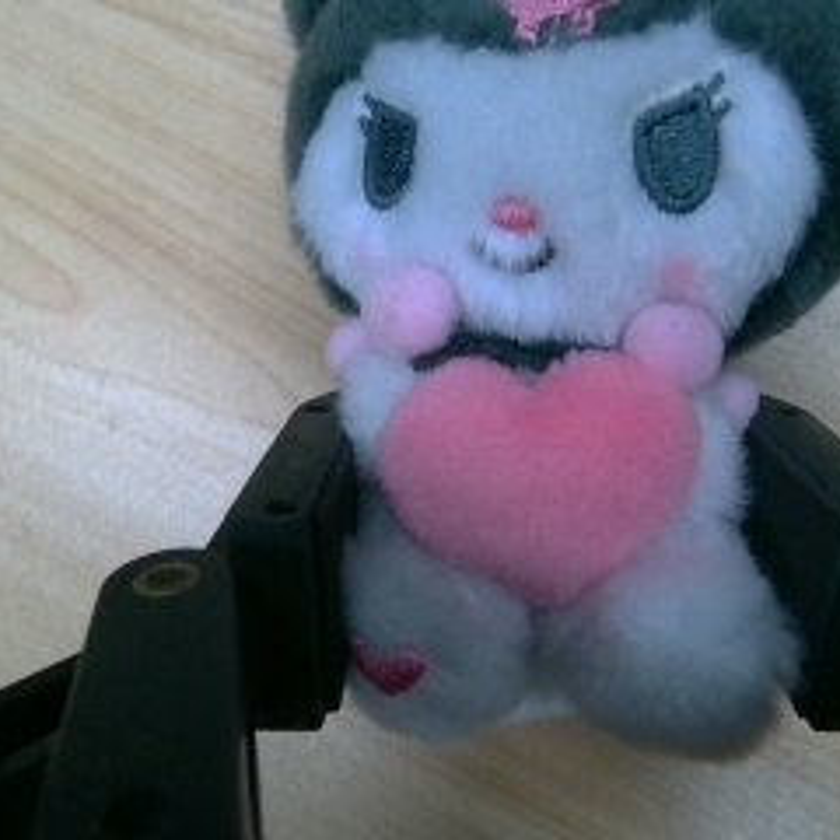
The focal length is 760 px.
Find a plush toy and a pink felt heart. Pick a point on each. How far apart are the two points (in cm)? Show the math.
Plush toy: pixel (593, 169), depth ≈ 7.3 cm
Pink felt heart: pixel (537, 470), depth ≈ 7.2 cm
Difference in the image plane ≈ 2.9 cm
Depth difference = 7.3 − 7.2 = 0.1 cm
Total distance = √(difference in the image plane² + depth difference²) = √(2.9² + 0.1²) = 2.9 cm
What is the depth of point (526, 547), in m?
0.074
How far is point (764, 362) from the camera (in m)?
0.121
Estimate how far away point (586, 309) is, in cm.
7.7
